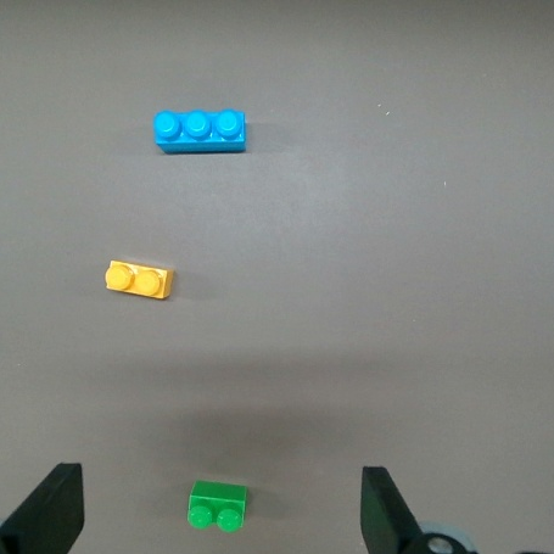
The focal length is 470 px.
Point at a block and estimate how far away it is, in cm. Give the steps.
Pixel: (197, 130)
Opposite edges: (154, 132), (245, 130)
Apparent span = sqrt((245 - 154)**2 + (132 - 130)**2) = 91 px
Physical span ~ 9.4 cm
Distance = focal length * physical span / apparent span = 470 * 9.4 / 91 = 48.5 cm
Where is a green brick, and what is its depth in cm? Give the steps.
Pixel: (217, 504)
Opposite edges: (188, 503), (245, 509)
Apparent span = sqrt((245 - 188)**2 + (509 - 503)**2) = 57 px
Physical span ~ 6.4 cm
Distance = focal length * physical span / apparent span = 470 * 6.4 / 57 = 52.8 cm
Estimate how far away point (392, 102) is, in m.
0.525
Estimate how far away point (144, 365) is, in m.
0.553
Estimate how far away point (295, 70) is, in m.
0.524
